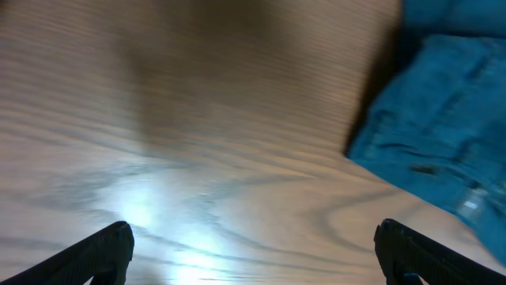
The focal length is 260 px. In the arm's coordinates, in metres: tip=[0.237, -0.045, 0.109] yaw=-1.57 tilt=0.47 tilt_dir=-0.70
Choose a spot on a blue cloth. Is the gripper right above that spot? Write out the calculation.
Blue cloth: at (429, 145)
Spot straight below the gripper: (207, 169)
Error right in the image: about 0.224 m
Error up in the image: about 0.017 m
Image right, in the arm's axes = (cos(yaw), sin(yaw)) = (cos(-1.57), sin(-1.57)) = (0.001, -1.000)
Image up, in the arm's axes = (-sin(yaw), cos(yaw)) = (1.000, 0.001)
Move = error right * image right + error up * image up = 0.224 * (0.001, -1.000) + 0.017 * (1.000, 0.001) = (0.017, -0.224) m
Goal = tip + move = (0.237, -0.045) + (0.017, -0.224) = (0.254, -0.269) m
Length of the move = sqrt(0.017^2 + (-0.224)^2) = 0.225 m
Lined up (within 0.02 m)? 0.225 >= 0.02, so no
